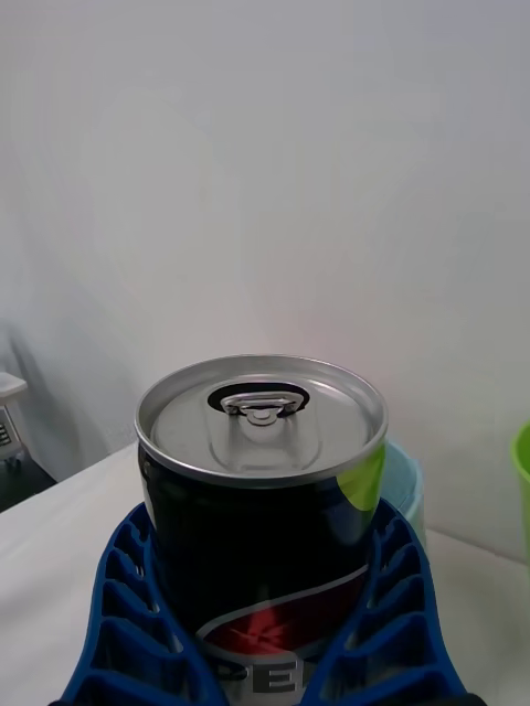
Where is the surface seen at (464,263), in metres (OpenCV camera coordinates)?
(0.194, -0.089, 0.410)

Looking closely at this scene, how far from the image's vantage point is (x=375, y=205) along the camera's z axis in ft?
1.488

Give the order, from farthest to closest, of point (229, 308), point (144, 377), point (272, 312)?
1. point (144, 377)
2. point (229, 308)
3. point (272, 312)

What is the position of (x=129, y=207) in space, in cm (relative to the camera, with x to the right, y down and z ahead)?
(-24.8, -28.2, 82.0)

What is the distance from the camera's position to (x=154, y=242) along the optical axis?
2.634 ft

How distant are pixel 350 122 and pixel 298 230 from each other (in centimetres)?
13.7

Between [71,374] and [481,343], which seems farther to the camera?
[71,374]

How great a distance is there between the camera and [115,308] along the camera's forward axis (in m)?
1.042

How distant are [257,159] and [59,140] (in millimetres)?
623

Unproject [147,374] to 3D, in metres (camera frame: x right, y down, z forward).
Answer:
(-0.272, 0.044, 1.048)

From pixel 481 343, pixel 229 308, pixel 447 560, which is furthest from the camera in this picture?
pixel 229 308

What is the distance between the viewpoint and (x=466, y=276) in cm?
41.3

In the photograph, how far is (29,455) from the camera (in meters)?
3.219

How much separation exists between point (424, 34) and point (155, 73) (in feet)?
1.379

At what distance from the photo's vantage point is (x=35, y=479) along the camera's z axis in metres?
2.999

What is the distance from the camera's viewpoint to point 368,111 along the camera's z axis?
42.2 cm

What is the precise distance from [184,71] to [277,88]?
17.8 cm

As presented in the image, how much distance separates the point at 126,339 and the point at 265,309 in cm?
53.4

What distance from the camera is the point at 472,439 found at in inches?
18.73

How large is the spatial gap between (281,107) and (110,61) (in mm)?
390

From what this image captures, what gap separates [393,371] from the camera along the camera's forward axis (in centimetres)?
51.7

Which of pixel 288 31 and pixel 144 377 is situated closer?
pixel 288 31

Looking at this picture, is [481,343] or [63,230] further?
[63,230]
